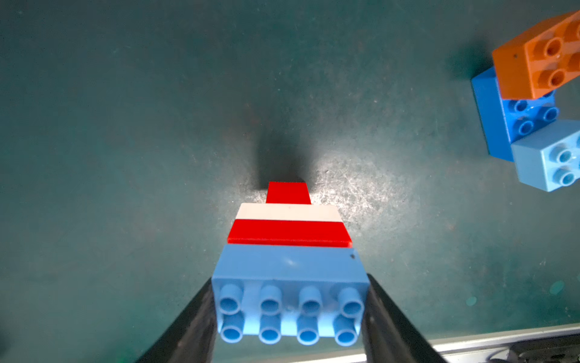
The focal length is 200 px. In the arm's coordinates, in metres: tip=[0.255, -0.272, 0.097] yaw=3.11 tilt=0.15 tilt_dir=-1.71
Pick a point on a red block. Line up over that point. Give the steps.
Red block: pixel (288, 232)
Spot straight below the gripper: (287, 292)
Gap right in the image: about 0.000 m
Gap up in the image: about 0.026 m
Image right, in the arm's axes = (cos(yaw), sin(yaw)) = (cos(3.11), sin(3.11)) = (-1.000, 0.032)
Image up, in the arm's axes = (-sin(yaw), cos(yaw)) = (-0.032, -1.000)
Move = gap right * image right + gap up * image up = 0.000 * (-1.000, 0.032) + 0.026 * (-0.032, -1.000) = (-0.001, -0.026) m
Goal = tip + move = (0.255, -0.272) + (-0.001, -0.026) = (0.254, -0.298) m
Length of the move = sqrt((-0.001)^2 + (-0.026)^2) = 0.026 m
Lined up before the move (within 0.02 m)? 0.026 >= 0.02, so no
